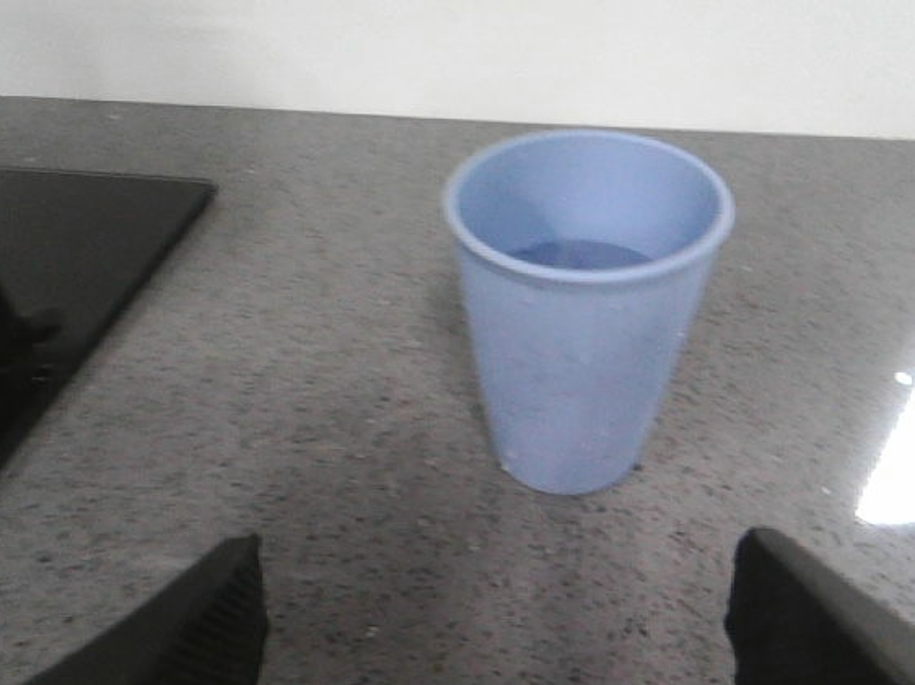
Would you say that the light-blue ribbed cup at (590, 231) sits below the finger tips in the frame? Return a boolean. False.
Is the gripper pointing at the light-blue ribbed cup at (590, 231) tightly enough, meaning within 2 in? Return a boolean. true
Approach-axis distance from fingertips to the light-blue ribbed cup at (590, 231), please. 0.178 m forward.
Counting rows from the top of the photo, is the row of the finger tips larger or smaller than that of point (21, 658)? Smaller.
